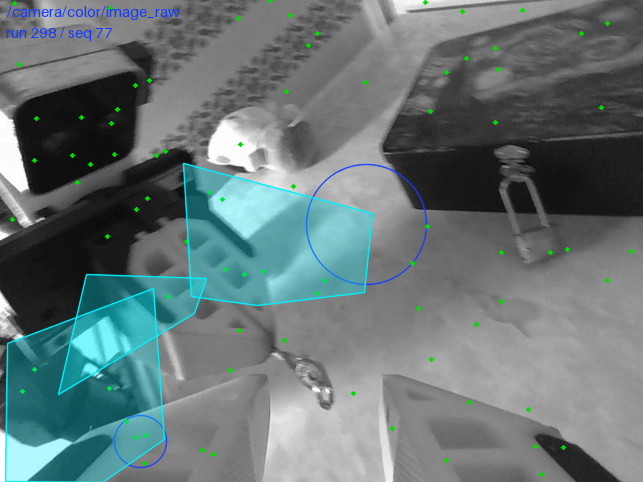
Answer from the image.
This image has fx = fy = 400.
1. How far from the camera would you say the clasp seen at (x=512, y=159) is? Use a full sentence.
The range from the camera to the clasp seen at (x=512, y=159) is 30.6 cm.
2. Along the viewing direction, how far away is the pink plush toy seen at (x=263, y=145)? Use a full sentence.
The pink plush toy seen at (x=263, y=145) is at a depth of 55.5 cm.
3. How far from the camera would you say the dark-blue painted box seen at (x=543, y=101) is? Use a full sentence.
Relative to the camera, the dark-blue painted box seen at (x=543, y=101) sits at a depth of 30.7 cm.
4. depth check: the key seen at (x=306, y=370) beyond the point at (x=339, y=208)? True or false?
False
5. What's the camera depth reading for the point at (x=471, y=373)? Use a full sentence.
The distance from the camera to the point at (x=471, y=373) is 29.7 cm.
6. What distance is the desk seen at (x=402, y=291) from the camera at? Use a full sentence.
From the lens, the desk seen at (x=402, y=291) is about 37.2 cm away.
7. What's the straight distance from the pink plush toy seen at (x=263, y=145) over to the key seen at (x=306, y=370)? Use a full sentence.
Going straight from the pink plush toy seen at (x=263, y=145) to the key seen at (x=306, y=370) covers 45.3 cm.
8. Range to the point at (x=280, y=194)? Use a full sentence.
Along the camera's viewing axis, the point at (x=280, y=194) is 57.6 cm out.
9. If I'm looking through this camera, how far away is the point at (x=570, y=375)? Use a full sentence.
The point at (x=570, y=375) sits 26.4 cm from the camera.
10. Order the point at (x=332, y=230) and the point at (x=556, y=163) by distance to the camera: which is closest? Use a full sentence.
Comparing how far the point at (x=332, y=230) and the point at (x=556, y=163) are from the camera, the nearer is the point at (x=556, y=163).
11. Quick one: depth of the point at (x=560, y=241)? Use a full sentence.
From where the picture was taken, the point at (x=560, y=241) is about 32.3 cm away.
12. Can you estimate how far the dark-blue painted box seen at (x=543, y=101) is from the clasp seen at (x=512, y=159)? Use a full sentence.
A string stretched from the clasp seen at (x=512, y=159) to the dark-blue painted box seen at (x=543, y=101) would measure 5.2 cm.
